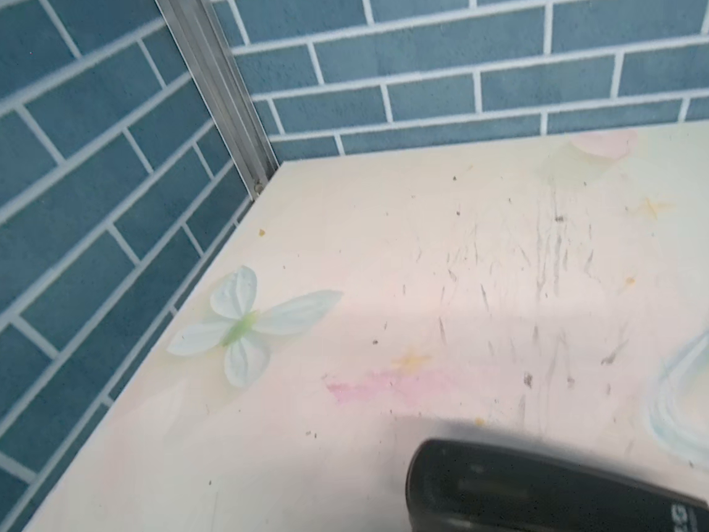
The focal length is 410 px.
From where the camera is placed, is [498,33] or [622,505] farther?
[498,33]

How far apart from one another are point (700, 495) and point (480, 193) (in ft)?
0.788

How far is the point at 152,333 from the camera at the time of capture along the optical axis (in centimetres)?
39.0

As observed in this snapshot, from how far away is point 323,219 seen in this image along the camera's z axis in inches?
14.27

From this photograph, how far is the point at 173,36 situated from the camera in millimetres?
436

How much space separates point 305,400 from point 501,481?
0.424 feet

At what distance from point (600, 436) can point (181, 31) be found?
45.3 cm

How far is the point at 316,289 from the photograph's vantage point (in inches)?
11.70

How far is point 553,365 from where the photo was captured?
19.5 centimetres

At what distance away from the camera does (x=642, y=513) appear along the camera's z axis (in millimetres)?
108

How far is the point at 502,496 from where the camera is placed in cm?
12.0

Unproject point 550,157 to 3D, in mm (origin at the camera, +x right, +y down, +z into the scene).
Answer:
(166, -84, 335)

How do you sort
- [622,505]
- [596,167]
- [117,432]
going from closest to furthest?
[622,505]
[117,432]
[596,167]

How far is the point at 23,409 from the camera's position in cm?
29.8

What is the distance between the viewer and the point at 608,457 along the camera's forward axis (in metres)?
0.155

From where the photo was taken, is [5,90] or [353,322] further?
[5,90]

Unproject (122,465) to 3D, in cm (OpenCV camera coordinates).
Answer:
(-12.2, 10.2, 23.9)

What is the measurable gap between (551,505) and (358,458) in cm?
10.0

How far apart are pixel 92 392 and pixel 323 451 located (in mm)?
222

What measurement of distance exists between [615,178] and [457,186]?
121mm

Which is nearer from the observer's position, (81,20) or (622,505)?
(622,505)

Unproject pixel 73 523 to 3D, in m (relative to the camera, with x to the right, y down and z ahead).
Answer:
(-0.137, 0.121, 0.222)

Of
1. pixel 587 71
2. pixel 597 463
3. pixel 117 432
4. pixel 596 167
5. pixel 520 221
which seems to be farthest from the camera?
pixel 587 71
